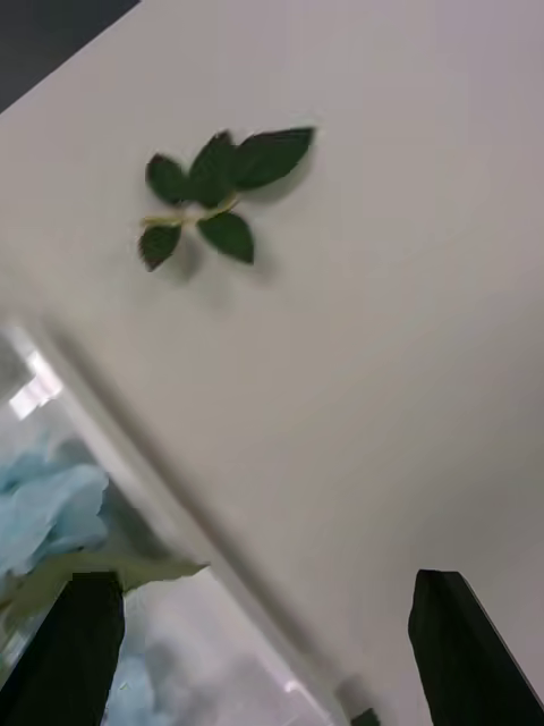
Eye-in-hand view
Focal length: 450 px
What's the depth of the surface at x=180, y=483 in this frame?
313 millimetres.
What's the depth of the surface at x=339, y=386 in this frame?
314 millimetres.
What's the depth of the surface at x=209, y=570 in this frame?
283 millimetres.
